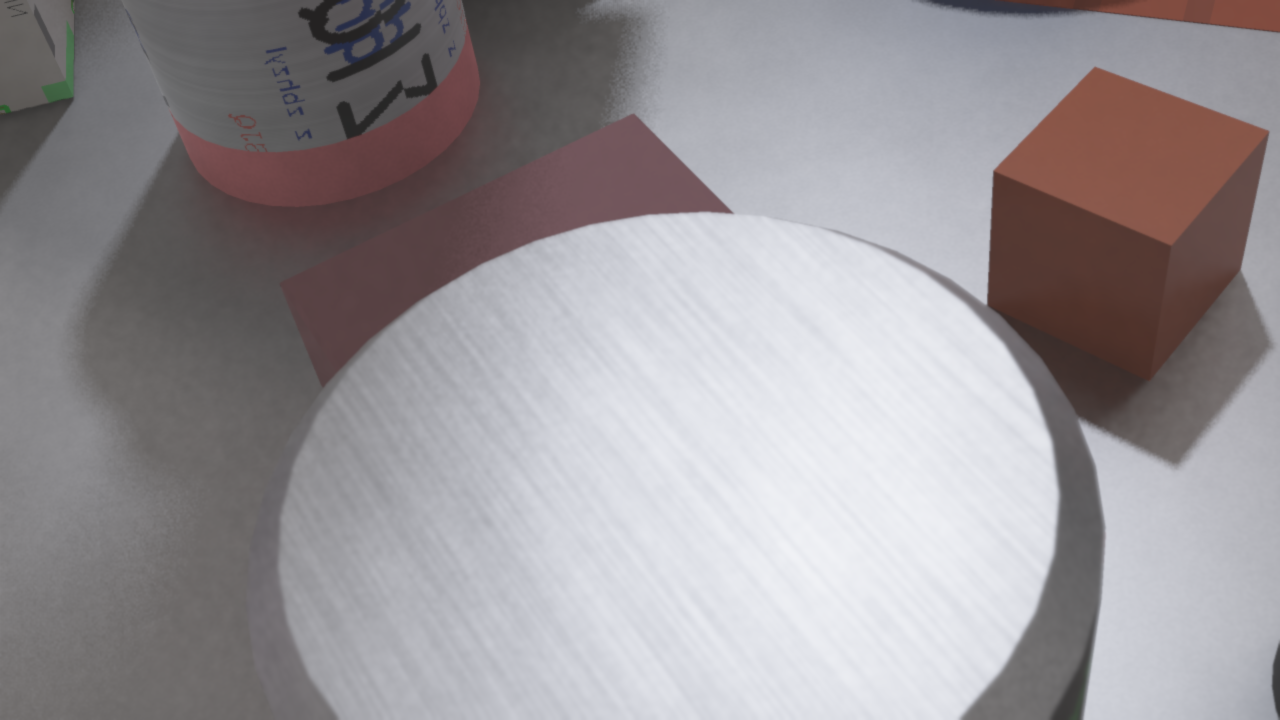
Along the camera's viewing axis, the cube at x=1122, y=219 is 0.26 m out.
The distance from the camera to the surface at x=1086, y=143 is 0.27 m.
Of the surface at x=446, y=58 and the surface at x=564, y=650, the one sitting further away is the surface at x=446, y=58.
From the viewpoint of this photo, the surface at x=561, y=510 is 0.14 m away.
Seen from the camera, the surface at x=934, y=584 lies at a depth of 0.13 m.
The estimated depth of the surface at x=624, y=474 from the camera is 0.14 m.
